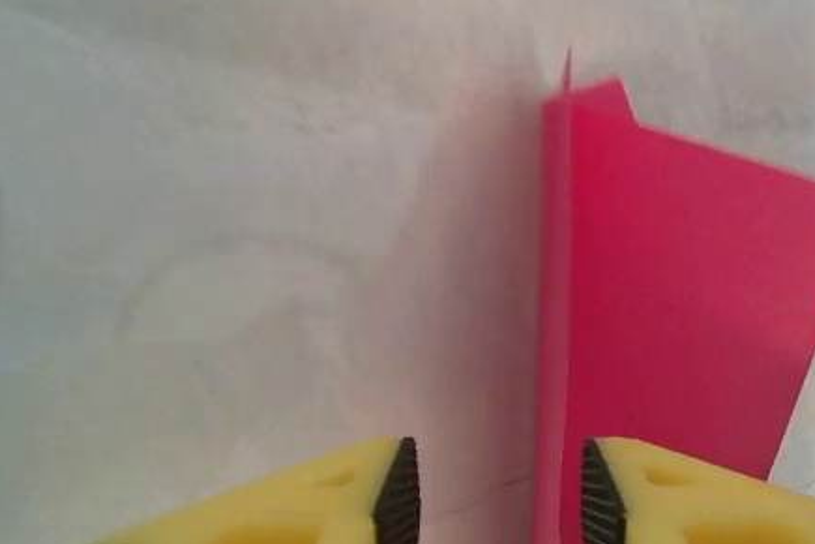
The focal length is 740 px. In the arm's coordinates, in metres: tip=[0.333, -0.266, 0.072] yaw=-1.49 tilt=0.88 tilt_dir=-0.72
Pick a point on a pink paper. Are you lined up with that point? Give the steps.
Pink paper: pixel (697, 259)
Where the gripper would land, going straight down: (300, 417)
Gap right in the picture ≈ 0.084 m
Gap up in the picture ≈ 0.029 m
Picture right, in the arm's axes = (cos(yaw), sin(yaw)) = (cos(-1.49), sin(-1.49)) = (0.081, -0.997)
Picture up, in the arm's axes = (-sin(yaw), cos(yaw)) = (0.997, 0.081)
Move = gap right × picture right + gap up × picture up = 0.084 × (0.081, -0.997) + 0.029 × (0.997, 0.081) = (0.036, -0.081) m
Target = tip + move = (0.333, -0.266) + (0.036, -0.081) = (0.369, -0.347) m
Length of the move = √(0.036² + (-0.081)²) = 0.089 m
Lined up (within 0.02 m)? 0.089 ≥ 0.02, so no
